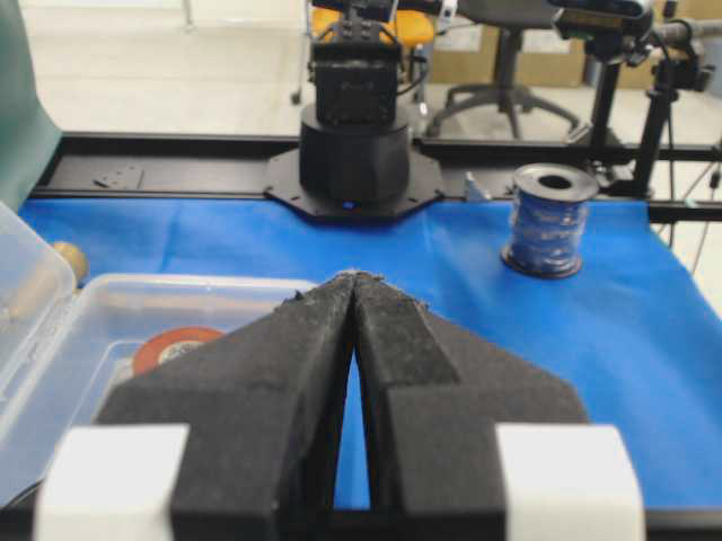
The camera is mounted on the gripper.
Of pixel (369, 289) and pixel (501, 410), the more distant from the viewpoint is pixel (369, 289).
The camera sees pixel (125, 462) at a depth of 8 cm.
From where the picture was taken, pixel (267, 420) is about 9 cm away.
